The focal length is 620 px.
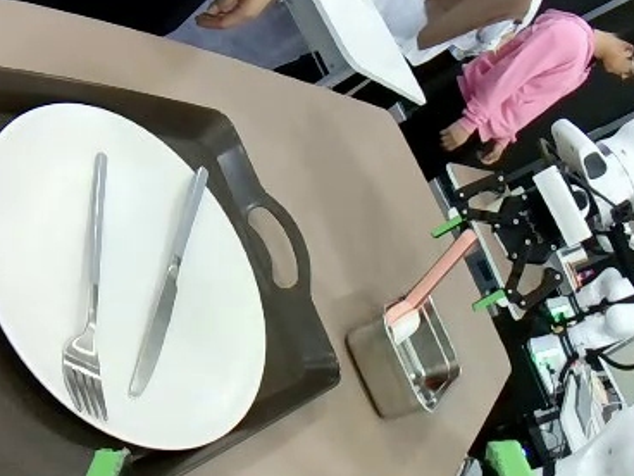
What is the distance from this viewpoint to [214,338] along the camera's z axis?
18.13 inches

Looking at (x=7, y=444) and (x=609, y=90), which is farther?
(x=609, y=90)

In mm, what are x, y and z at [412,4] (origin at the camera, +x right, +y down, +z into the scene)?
(323, -791, 2005)

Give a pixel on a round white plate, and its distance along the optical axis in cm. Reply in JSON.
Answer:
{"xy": [26, 211], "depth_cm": 36.4}

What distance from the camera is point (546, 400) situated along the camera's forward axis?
2.042m

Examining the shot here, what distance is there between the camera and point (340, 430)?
22.70 inches

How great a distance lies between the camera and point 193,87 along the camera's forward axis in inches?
25.01

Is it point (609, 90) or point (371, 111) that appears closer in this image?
point (371, 111)

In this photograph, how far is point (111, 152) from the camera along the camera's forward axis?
0.454 meters

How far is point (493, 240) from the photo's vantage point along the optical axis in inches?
87.30

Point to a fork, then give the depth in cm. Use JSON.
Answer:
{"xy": [83, 359], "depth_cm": 34.7}

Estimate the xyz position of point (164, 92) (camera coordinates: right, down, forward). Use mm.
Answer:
(-147, -143, 586)

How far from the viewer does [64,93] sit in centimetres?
42.4

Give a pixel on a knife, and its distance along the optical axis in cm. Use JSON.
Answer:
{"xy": [169, 280], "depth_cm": 44.3}

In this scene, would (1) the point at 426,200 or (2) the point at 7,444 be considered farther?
(1) the point at 426,200

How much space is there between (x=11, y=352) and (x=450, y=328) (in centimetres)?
77.6

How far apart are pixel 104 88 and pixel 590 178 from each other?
1.514 ft

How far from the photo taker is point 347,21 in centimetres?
141.2

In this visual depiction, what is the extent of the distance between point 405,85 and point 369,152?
642mm

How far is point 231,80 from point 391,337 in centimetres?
34.7
